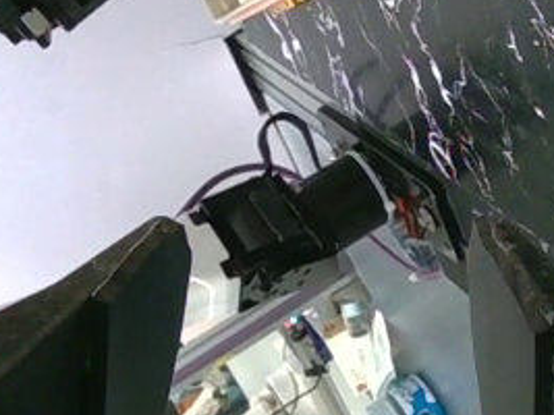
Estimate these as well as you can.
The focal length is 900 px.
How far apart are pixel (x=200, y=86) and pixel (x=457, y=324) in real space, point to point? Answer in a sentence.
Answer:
The segment joining pixel (x=200, y=86) and pixel (x=457, y=324) has a length of 38.5 cm.
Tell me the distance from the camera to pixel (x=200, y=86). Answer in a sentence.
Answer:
The photo places pixel (x=200, y=86) at a depth of 96.0 cm.
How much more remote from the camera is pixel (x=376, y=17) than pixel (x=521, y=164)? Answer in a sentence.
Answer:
Behind pixel (x=521, y=164), at a greater camera distance, sits pixel (x=376, y=17), by 7.5 cm.
